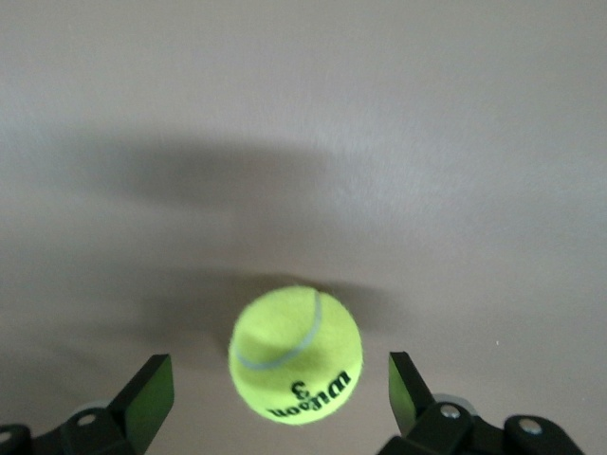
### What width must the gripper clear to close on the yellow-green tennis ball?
6.4 cm

